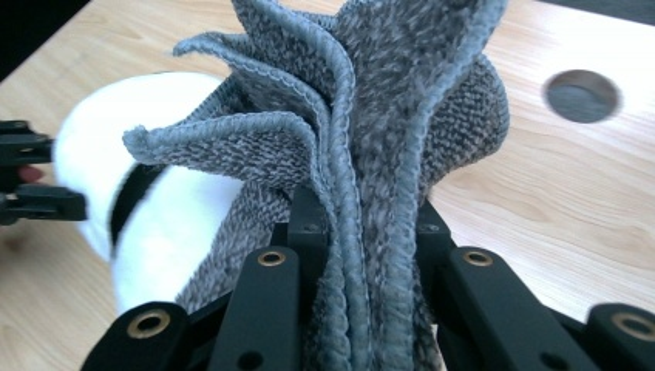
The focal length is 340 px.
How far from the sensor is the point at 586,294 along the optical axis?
0.200 metres

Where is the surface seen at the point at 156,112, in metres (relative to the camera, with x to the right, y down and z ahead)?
(-0.093, -0.040, 0.183)

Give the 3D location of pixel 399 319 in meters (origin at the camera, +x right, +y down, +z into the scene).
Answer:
(0.015, 0.027, 0.068)

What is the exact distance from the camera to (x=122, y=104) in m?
0.194

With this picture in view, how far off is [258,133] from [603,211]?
0.763 feet

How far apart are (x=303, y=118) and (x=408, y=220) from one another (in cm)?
4.8

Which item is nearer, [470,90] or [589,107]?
[470,90]

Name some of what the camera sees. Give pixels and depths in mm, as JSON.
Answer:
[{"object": "panda", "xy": [178, 224], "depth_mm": 135}, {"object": "cloth", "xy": [371, 93], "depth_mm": 93}]

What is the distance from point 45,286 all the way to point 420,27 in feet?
1.120

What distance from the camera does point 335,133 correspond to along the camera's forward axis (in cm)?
8.9

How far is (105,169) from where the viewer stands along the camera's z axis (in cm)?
18.0

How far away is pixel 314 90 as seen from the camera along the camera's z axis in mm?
101

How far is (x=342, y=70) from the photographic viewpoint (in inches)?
3.72

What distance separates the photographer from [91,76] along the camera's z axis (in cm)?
37.4

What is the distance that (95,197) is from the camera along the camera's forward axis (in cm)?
18.6

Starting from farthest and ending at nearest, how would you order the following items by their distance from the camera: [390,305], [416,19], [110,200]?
[110,200]
[416,19]
[390,305]

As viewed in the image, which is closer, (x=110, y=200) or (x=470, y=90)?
(x=470, y=90)

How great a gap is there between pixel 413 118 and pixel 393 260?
35mm
